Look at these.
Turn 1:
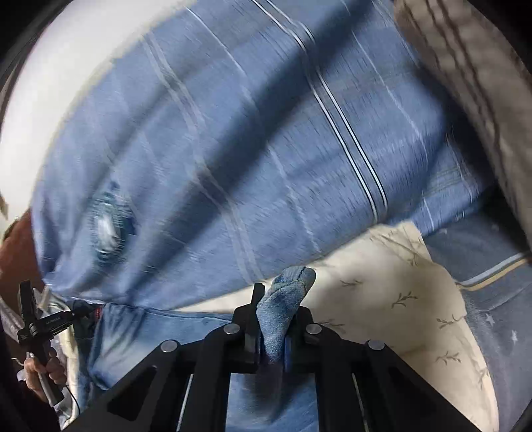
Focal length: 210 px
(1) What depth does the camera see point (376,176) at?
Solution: It's roughly 165 millimeters from the lens.
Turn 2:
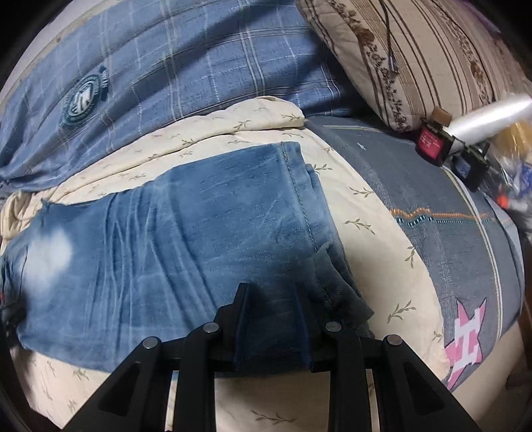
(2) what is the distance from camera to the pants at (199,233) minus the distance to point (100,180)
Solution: Roughly -104 millimeters.
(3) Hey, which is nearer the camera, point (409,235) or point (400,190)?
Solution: That's point (409,235).
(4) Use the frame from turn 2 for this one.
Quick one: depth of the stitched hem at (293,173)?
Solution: Approximately 156 millimeters.
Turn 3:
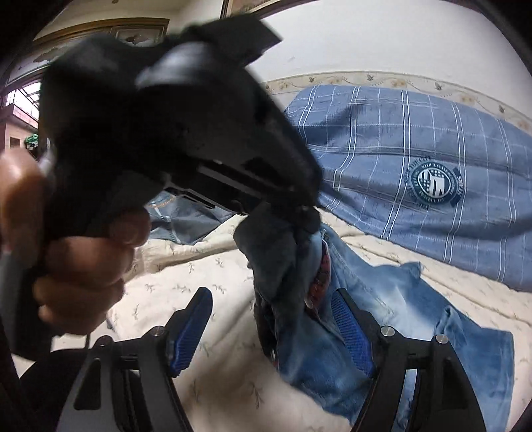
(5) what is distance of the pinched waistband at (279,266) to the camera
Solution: That's 132 millimeters.
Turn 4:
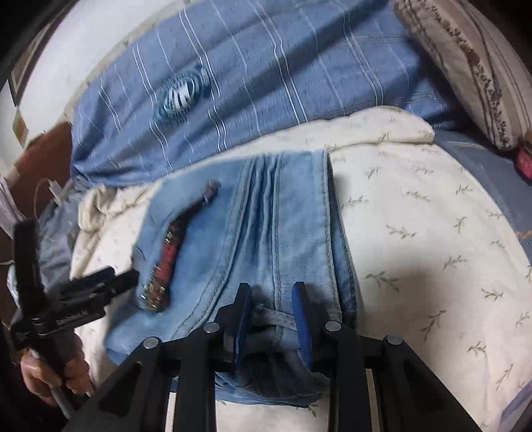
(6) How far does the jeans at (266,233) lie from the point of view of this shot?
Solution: Maybe 145 millimeters.
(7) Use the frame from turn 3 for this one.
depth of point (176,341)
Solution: Roughly 69 millimeters.
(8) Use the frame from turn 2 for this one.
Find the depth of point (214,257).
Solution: About 137 millimeters from the camera.
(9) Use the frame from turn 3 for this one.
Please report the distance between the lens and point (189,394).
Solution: It's about 130 millimeters away.
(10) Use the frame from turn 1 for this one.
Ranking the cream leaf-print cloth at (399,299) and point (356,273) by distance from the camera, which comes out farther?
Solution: Point (356,273) is farther.
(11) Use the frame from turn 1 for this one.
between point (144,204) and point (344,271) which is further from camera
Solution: Point (144,204) sits farther back.
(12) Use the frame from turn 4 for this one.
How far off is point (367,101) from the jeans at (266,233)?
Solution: approx 328 millimeters
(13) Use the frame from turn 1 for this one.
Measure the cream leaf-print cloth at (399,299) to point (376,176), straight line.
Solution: Estimated: 109 millimeters.
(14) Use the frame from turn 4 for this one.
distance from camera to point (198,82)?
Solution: 323 millimeters from the camera.
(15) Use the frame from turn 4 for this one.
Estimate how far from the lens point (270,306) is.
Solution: That's 117 millimeters.
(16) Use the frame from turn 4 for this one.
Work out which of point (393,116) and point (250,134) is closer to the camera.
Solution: Point (393,116) is in front.
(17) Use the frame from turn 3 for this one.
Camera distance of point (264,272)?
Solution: The camera is 132 millimeters from point (264,272).
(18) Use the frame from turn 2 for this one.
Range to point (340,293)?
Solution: Around 112 millimeters.
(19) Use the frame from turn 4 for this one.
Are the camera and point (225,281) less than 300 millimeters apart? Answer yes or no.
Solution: yes
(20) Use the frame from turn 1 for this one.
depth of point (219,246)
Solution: 219 millimeters or so.
